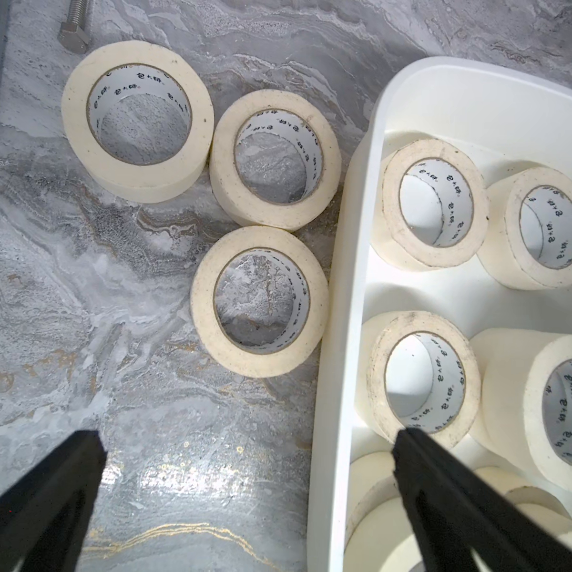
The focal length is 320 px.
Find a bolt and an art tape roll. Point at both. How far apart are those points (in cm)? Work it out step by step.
Bolt: at (72, 36), depth ≈ 26.8 cm
Art tape roll: at (127, 68), depth ≈ 25.8 cm
Difference in the image plane ≈ 5.8 cm
Depth difference = 26.8 − 25.8 = 1.0 cm
Distance = √(difference in the image plane² + depth difference²) = √(5.8² + 1.0²) = 5.9 cm
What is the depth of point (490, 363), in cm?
28.5
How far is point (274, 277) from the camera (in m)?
0.30
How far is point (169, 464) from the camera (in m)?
0.26
